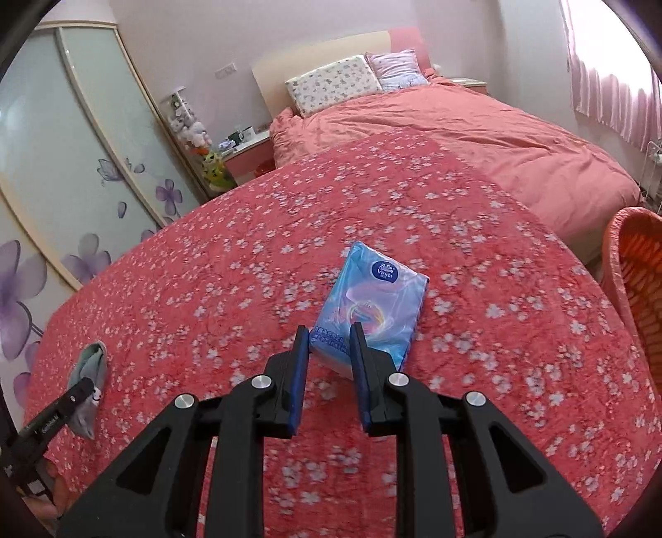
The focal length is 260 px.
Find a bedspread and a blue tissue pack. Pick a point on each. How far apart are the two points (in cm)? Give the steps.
Bedspread: at (191, 313), depth ≈ 21.8 cm
Blue tissue pack: at (377, 292), depth ≈ 12.4 cm
Gap across the image ≈ 16.1 cm
Depth gap = 21.8 − 12.4 = 9.4 cm
Straight-line distance = √(gap across the image² + depth gap²) = √(16.1² + 9.4²) = 18.6 cm
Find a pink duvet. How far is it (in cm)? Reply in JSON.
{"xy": [500, 150], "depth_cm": 70.0}
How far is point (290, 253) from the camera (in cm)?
23.0
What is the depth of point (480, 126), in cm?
86.7
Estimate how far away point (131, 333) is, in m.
0.230
